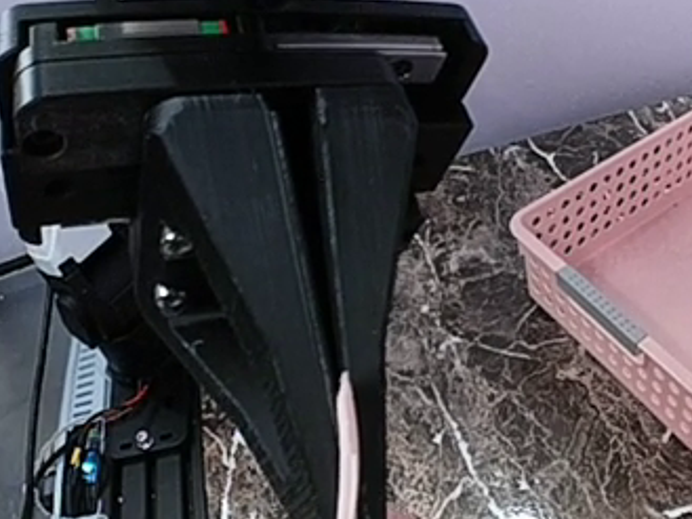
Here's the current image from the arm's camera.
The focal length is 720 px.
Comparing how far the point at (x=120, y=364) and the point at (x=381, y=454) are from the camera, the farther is the point at (x=120, y=364).
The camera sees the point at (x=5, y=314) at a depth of 70.4 cm.
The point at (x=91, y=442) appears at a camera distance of 55.1 cm.
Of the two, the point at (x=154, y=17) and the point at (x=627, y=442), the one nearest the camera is the point at (x=154, y=17).
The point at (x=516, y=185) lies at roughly 66.8 cm from the camera.
